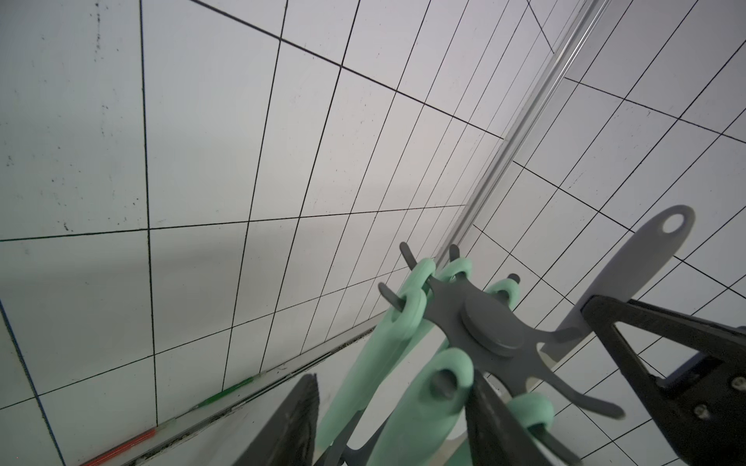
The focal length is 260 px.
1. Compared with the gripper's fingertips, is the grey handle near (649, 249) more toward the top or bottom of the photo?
The grey handle near (649, 249) is nearer the top of the photo than the gripper's fingertips.
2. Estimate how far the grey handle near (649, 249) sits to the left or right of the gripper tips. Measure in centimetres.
15.2 cm to the right to line up with the grey handle near (649, 249).
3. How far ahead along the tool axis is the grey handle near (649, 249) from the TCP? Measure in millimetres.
69 mm along the approach axis.
